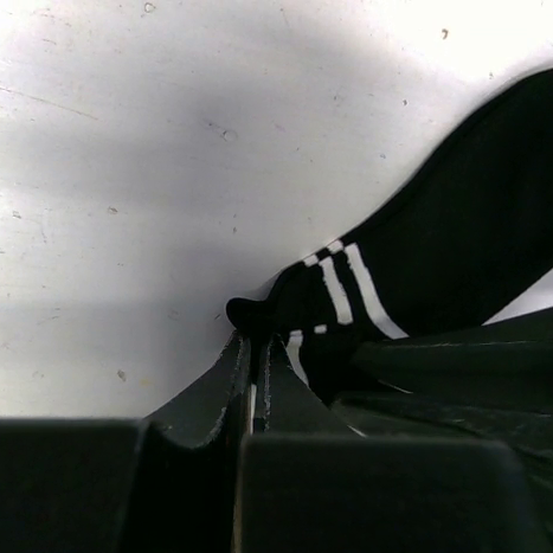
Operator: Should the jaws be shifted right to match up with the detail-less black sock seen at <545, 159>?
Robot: Yes
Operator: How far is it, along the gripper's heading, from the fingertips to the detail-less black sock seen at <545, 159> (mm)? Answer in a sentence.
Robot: Along the gripper's pointing direction, the detail-less black sock seen at <545, 159> lies ahead of the fingertips by 68 mm.
